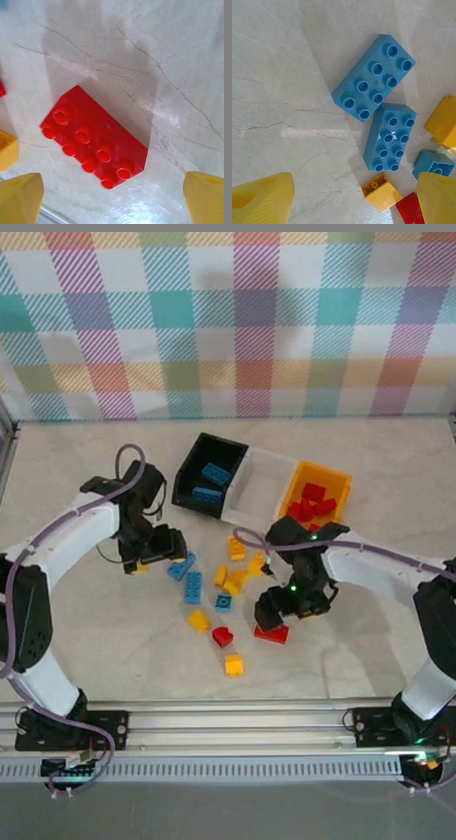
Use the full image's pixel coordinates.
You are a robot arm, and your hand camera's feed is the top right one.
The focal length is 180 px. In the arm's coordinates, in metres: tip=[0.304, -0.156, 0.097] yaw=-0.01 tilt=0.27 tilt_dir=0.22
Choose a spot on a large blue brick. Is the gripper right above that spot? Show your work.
Large blue brick: pixel (373, 77)
Spot straight below the gripper: (331, 119)
Gap right in the picture ≈ 0.031 m
Gap up in the picture ≈ 0.040 m
Picture right, in the arm's axes = (cos(yaw), sin(yaw)) = (cos(-0.01), sin(-0.01)) = (1.000, -0.010)
Picture up, in the arm's axes = (-sin(yaw), cos(yaw)) = (0.010, 1.000)
Move = gap right × picture right + gap up × picture up = 0.031 × (1.000, -0.010) + 0.040 × (0.010, 1.000) = (0.031, 0.040) m
Target = tip + move = (0.304, -0.156) + (0.031, 0.040) = (0.335, -0.116) m
Length of the move = √(0.031² + 0.040²) = 0.051 m
Lined up (within 0.02 m)? 0.051 ≥ 0.02, so no
